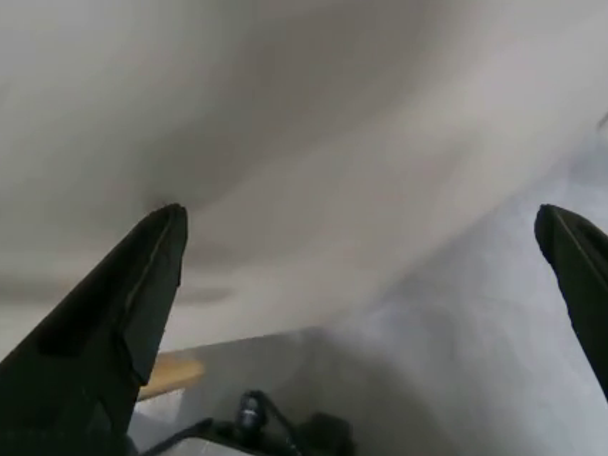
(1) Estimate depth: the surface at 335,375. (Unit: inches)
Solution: Around 27.8 in.
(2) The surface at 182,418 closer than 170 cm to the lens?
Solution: yes
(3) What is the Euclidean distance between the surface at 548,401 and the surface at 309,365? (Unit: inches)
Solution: 13.4 in or so.
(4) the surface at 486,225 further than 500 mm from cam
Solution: yes
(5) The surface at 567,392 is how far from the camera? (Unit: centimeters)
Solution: Estimated at 60.4 cm.
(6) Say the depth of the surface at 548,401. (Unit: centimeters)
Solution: Its depth is about 61.0 cm.
